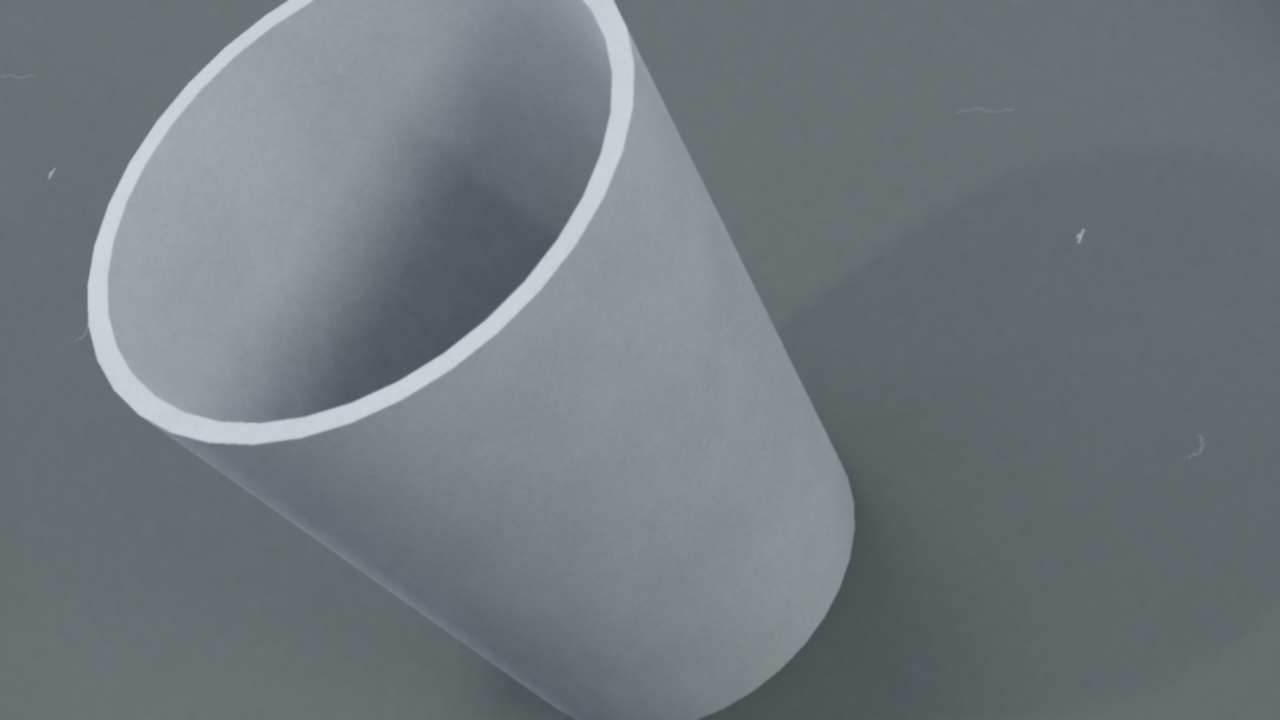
From where the picture was taken, the cup at pixel (553, 434) is about 0.384 metres away.
Seen from the camera, the spot at (609, 661) lies at a depth of 0.425 metres.
Between the cup at pixel (553, 434) and the spot at (447, 341), the distance is 0.074 metres.
The distance from the camera to the spot at (318, 232) comes out to 0.438 metres.
